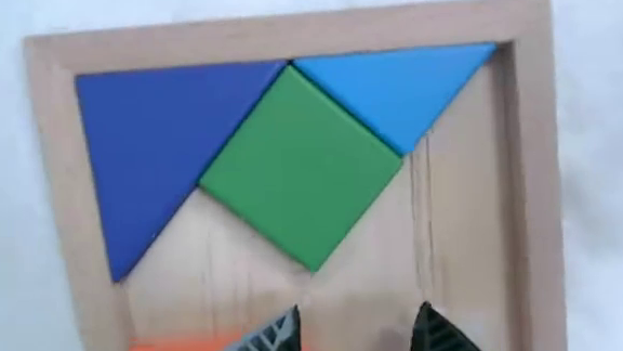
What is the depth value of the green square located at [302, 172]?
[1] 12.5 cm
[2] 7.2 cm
[1]
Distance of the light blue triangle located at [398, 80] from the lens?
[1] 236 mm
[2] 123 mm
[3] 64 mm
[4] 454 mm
[2]
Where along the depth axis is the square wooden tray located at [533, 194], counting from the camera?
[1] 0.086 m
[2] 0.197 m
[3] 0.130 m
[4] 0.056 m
[3]
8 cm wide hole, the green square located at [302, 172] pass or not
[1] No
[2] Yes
[2]
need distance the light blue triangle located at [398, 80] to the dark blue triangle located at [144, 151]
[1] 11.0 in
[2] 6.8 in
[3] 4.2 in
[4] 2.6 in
[4]
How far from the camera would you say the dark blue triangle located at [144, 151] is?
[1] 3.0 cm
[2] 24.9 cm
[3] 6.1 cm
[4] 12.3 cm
[4]
